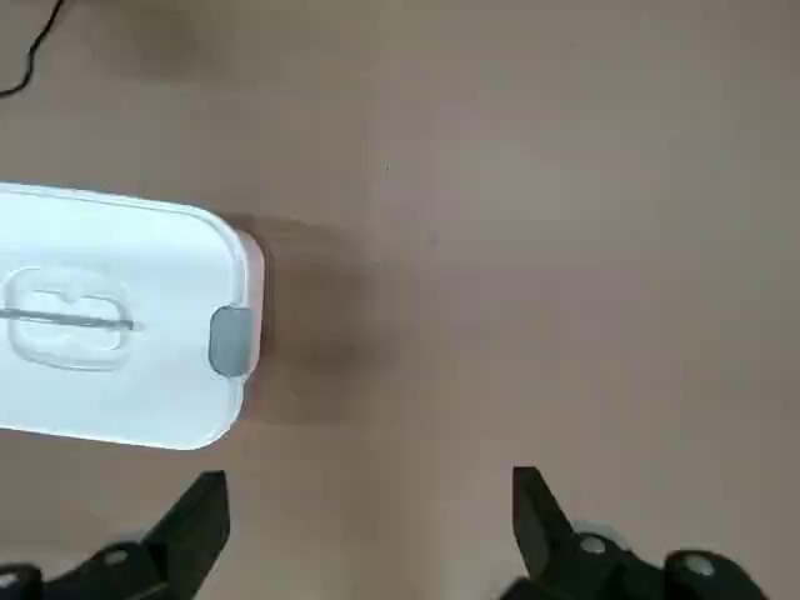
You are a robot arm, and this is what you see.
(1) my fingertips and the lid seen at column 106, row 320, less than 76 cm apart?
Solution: Yep.
